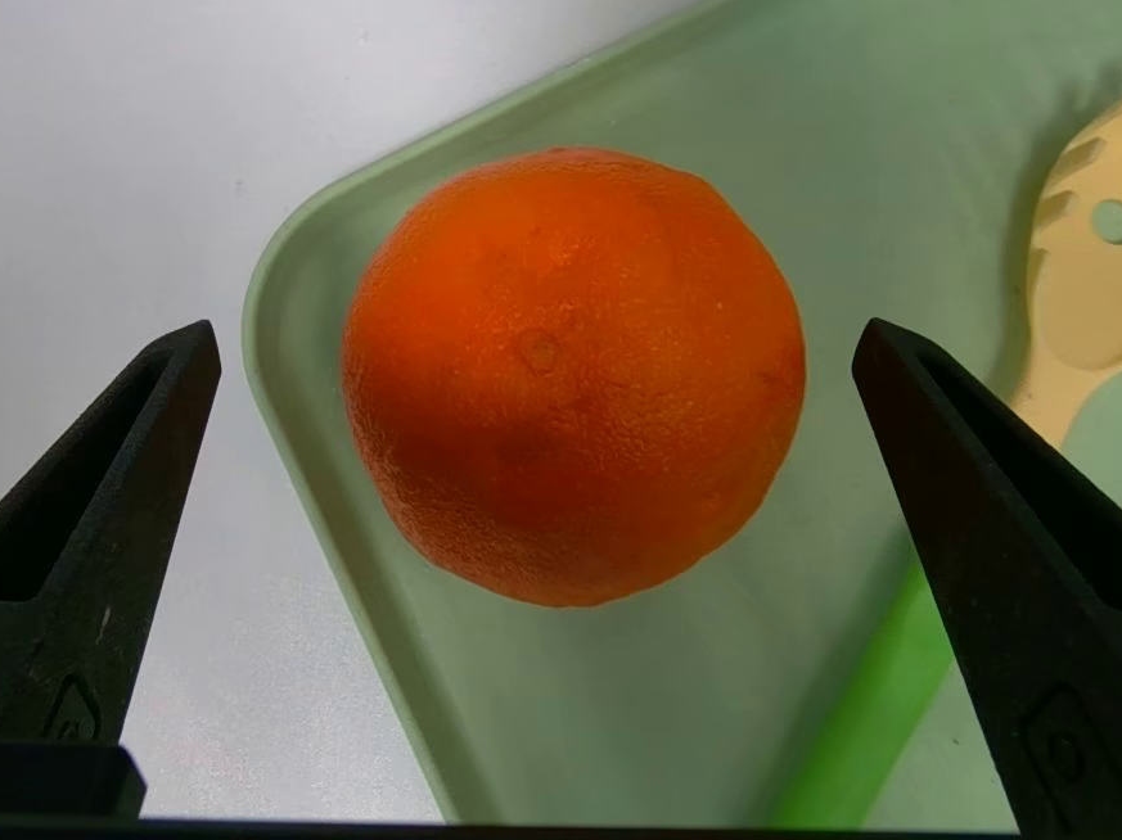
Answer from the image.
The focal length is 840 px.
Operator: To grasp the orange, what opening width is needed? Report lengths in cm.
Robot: 6.5
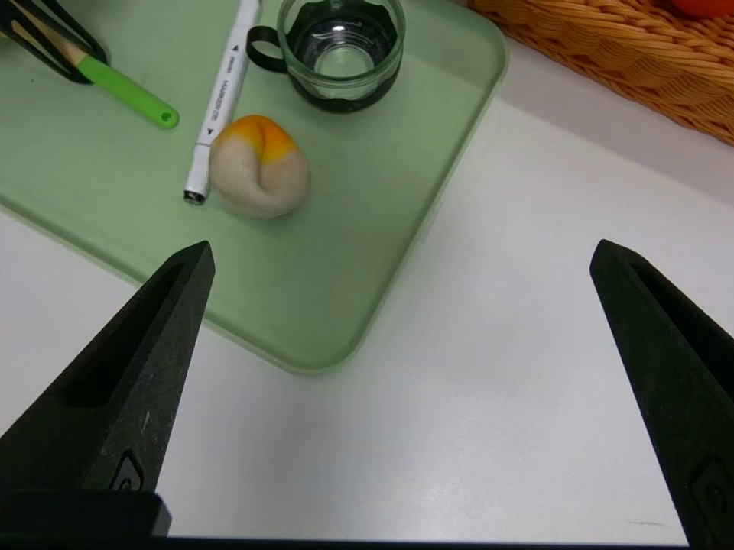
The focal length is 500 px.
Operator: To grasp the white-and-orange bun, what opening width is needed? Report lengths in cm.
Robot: 6.0
